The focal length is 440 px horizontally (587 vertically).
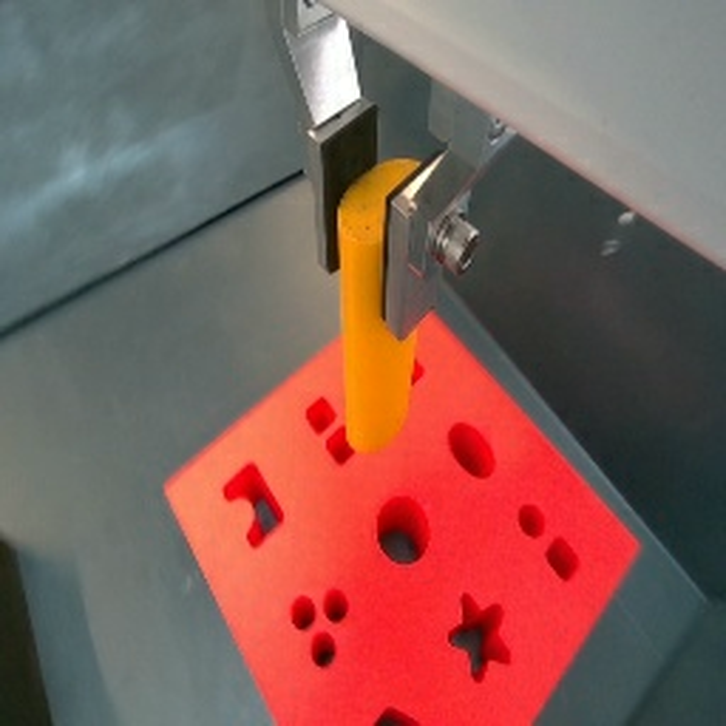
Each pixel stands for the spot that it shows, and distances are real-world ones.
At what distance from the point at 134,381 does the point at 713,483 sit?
1.501 feet

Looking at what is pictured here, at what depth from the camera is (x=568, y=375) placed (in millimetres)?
368

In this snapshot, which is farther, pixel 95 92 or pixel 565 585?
pixel 95 92

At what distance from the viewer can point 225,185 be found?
49.1cm

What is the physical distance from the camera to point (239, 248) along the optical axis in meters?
0.475

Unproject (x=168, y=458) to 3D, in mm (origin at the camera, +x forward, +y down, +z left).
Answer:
(367, 60, 155)

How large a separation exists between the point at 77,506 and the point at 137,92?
313 mm

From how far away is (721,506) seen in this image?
0.982ft

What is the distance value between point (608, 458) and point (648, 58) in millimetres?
361

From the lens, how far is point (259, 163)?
505 millimetres

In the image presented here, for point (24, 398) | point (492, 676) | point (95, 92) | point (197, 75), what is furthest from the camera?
point (197, 75)

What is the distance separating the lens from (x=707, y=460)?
297 mm

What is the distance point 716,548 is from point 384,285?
31.9 centimetres

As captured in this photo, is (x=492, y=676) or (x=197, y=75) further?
(x=197, y=75)

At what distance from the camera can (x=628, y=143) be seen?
6.0cm

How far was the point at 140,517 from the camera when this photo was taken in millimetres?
345

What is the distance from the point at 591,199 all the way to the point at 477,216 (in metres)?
0.104

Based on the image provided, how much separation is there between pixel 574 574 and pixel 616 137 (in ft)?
0.907

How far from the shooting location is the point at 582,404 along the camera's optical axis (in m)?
0.365

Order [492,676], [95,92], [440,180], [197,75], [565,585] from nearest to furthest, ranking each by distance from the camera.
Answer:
[440,180] < [492,676] < [565,585] < [95,92] < [197,75]

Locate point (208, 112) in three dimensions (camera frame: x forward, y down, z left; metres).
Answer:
(0.480, -0.205, 0.159)

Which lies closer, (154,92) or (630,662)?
(630,662)

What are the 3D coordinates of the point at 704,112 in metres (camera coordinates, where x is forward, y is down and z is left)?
(0.053, -0.023, -0.042)
